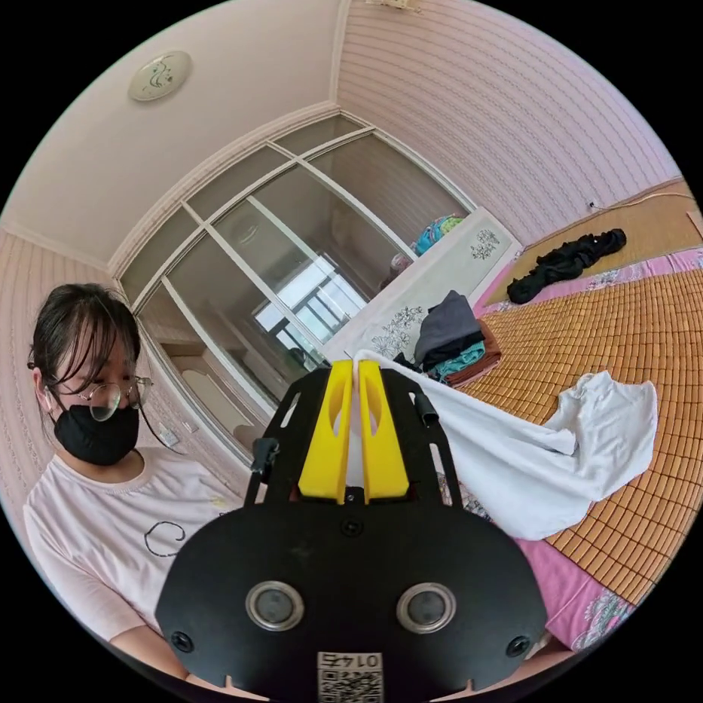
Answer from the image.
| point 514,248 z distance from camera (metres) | 1.2 |
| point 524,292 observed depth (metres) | 0.8 |
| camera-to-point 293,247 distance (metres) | 1.3 |
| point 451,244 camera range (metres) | 1.2 |
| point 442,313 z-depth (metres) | 0.7 |
